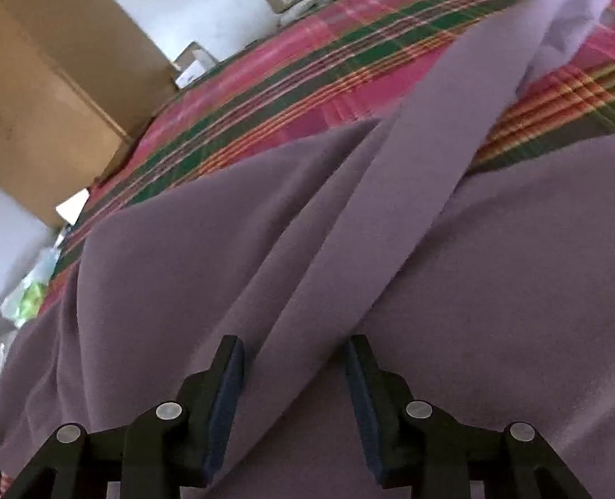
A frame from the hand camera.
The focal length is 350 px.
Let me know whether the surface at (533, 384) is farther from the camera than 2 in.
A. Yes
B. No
A.
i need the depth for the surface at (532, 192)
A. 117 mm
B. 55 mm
A.
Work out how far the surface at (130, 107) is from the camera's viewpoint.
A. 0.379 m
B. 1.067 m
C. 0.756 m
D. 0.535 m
B.
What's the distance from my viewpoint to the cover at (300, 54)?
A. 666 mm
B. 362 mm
B.
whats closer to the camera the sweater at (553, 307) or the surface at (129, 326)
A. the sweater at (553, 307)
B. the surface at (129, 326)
A.
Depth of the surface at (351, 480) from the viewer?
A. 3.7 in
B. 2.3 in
A.
